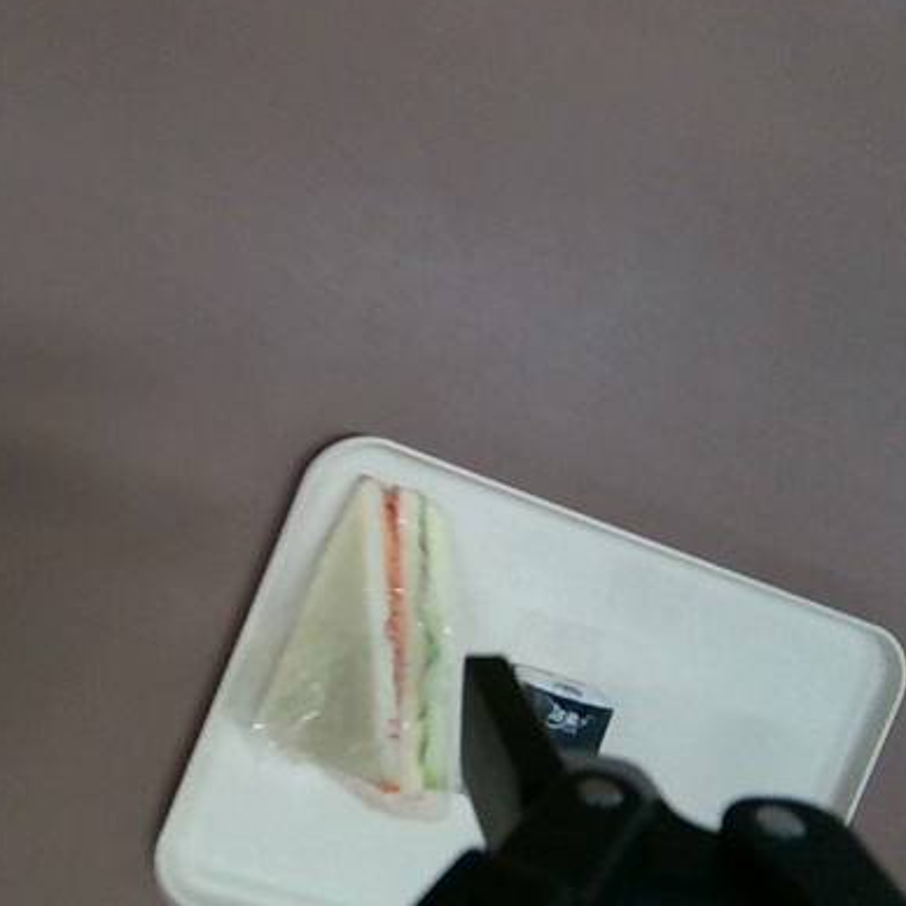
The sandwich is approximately 3.4 inches in width.
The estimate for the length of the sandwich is 5.6 inches.
